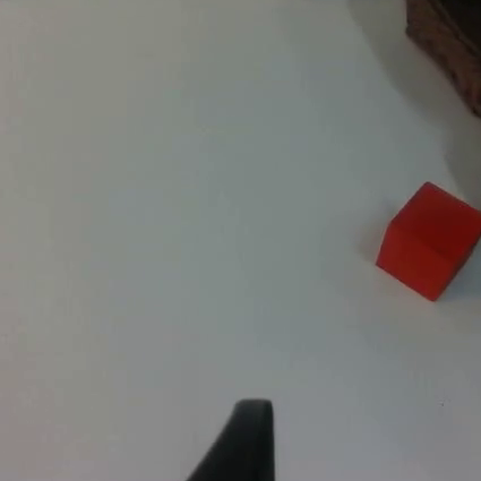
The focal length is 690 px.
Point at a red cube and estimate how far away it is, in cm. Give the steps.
Location: (431, 238)
Edges: (403, 282), (455, 198)
Apparent span = sqrt((455 - 403)^2 + (282 - 198)^2) = 99 px
True span: about 6.6 cm
Depth = focal length * true span / apparent span = 690 * 6.6 / 99 = 46.0 cm
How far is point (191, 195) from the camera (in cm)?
51.2
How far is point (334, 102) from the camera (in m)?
0.581
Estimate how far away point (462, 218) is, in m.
0.450
